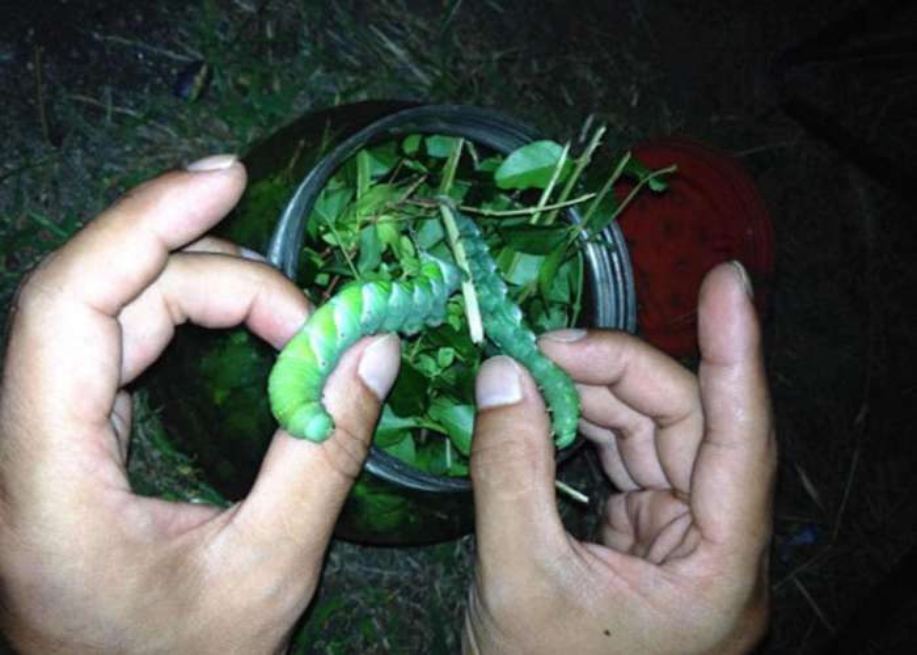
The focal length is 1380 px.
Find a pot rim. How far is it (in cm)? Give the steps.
Location: (495, 139)
Edges: (364, 129), (582, 443)
Size in the image = √((582 - 364)² + (443 - 129)²) = 382 px
Physical size ≈ 10.8 cm
Distance = focal length · physical size / size in the image = 1380 · 10.8 / 382 = 39.0 cm
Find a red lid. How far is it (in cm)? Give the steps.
Location: (693, 236)
Edges: (670, 351), (709, 147)
Size in the image = √((709 - 670)² + (351 - 147)²) = 208 px
Physical size ≈ 8.9 cm
Distance = focal length · physical size / size in the image = 1380 · 8.9 / 208 = 59.0 cm
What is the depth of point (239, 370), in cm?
41.4
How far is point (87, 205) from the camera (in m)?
0.523
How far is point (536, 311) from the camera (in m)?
0.443
